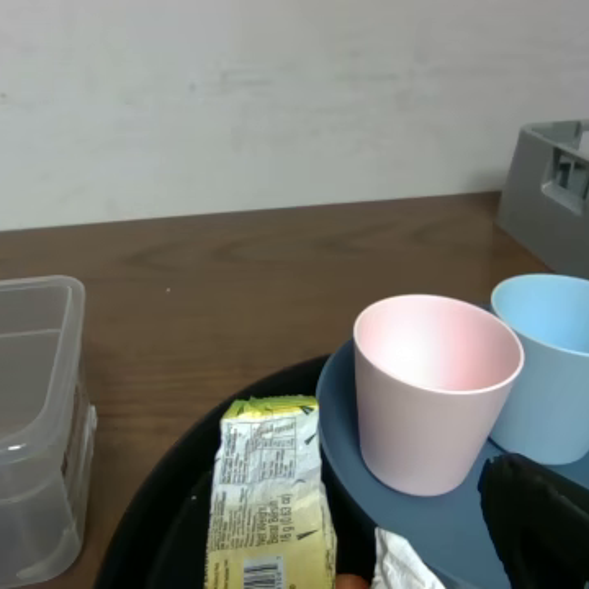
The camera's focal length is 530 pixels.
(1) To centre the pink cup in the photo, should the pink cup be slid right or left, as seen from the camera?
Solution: Left
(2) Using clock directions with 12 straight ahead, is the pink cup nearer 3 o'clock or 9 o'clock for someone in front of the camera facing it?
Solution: 9 o'clock
